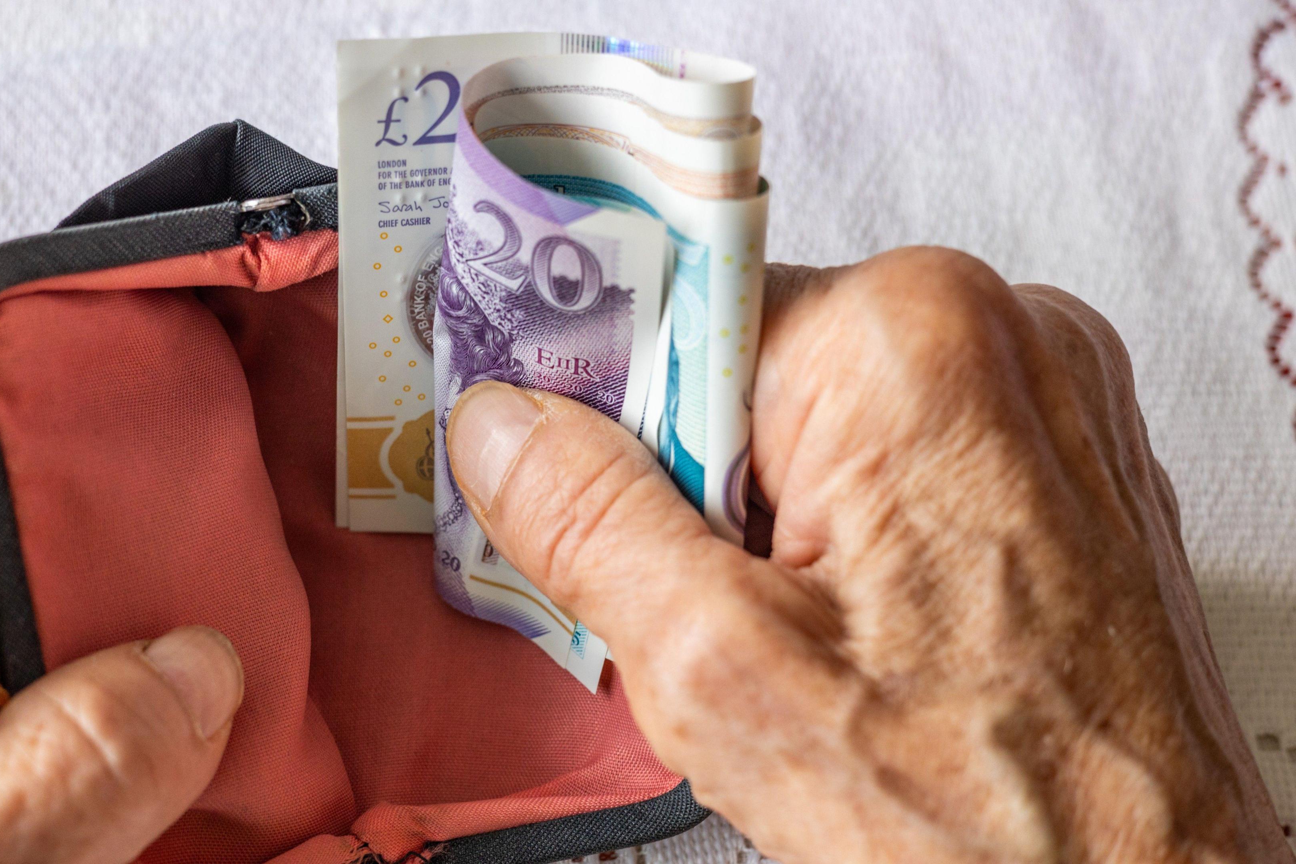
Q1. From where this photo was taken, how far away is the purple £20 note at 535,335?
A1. About 21.2 cm.

